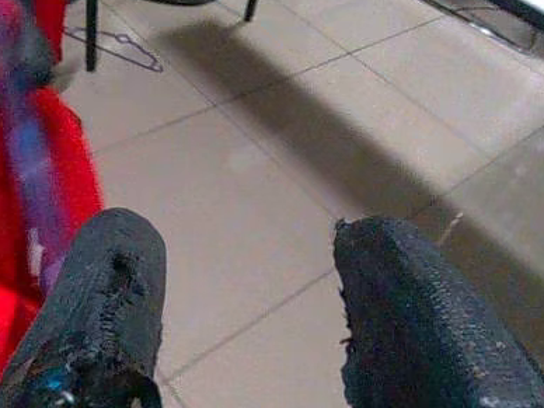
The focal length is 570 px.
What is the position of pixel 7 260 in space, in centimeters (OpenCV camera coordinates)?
(-13.0, 2.8, 26.4)

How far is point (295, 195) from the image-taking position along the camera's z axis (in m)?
1.31

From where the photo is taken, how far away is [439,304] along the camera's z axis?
7.2cm

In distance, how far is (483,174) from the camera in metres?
1.48

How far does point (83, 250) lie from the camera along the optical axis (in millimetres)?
80

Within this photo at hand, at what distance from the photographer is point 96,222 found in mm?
92

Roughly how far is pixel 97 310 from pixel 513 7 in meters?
0.66

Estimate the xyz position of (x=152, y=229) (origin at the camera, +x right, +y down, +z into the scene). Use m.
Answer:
(-0.021, 0.004, 0.097)

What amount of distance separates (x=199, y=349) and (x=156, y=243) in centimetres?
96.2

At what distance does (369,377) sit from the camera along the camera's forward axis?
3.17 inches

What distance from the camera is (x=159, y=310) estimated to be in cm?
8.0

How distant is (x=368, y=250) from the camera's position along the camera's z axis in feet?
0.29

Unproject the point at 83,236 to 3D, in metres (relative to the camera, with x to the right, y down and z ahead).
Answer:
(-0.030, 0.005, 0.086)

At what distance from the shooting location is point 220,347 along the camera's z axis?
102.5 centimetres
